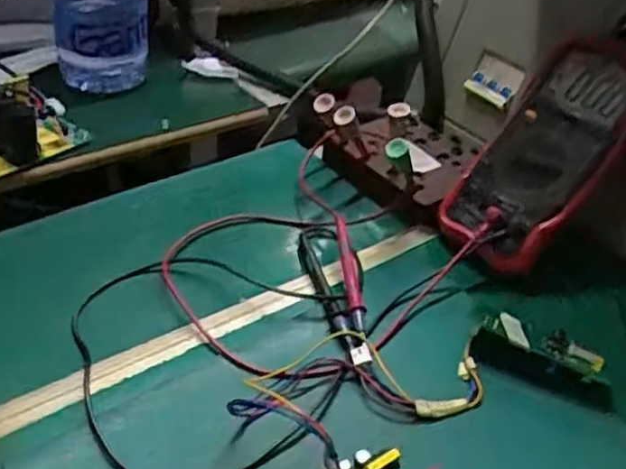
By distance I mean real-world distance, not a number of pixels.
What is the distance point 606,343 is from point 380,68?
637 mm

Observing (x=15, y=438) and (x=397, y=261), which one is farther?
(x=397, y=261)

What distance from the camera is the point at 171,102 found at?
0.89m

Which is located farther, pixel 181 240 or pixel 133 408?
pixel 181 240

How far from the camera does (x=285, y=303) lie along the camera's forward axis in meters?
0.55

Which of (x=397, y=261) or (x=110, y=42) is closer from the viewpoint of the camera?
(x=397, y=261)

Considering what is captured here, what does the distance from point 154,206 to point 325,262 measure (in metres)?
0.16

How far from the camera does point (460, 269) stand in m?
0.57

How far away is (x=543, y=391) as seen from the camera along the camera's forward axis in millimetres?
492

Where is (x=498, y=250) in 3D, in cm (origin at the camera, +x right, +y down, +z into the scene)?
(15.0, 1.3, 57.9)

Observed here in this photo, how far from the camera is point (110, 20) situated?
77.4cm

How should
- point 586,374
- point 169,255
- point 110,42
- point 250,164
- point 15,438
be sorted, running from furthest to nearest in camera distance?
1. point 110,42
2. point 250,164
3. point 169,255
4. point 586,374
5. point 15,438

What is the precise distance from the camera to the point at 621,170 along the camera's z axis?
0.59m

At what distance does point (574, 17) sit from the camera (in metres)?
0.60

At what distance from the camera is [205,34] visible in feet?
3.45

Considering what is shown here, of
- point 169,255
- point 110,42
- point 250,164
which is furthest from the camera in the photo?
point 110,42

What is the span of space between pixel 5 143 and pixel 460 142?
1.512ft

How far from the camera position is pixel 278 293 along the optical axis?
0.55 meters

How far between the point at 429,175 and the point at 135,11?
360mm

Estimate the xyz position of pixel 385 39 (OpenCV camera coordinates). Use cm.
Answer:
(10.3, -28.0, 103.9)

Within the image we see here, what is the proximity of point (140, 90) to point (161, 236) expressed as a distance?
320mm

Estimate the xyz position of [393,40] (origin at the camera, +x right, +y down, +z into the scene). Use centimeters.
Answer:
(11.6, -28.2, 105.2)

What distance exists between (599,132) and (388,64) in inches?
21.27
